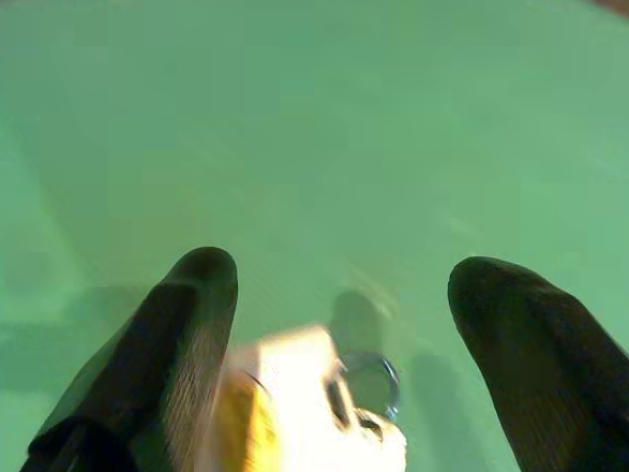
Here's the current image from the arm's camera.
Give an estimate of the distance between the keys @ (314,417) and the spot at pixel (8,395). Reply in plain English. Around 0.103 m.
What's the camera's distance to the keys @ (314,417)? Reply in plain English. Approximately 0.133 m.
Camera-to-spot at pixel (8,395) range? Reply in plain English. That's 0.146 m.
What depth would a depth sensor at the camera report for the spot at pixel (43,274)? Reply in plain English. 0.169 m.
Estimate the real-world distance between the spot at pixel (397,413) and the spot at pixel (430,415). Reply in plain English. My estimate is 0.011 m.
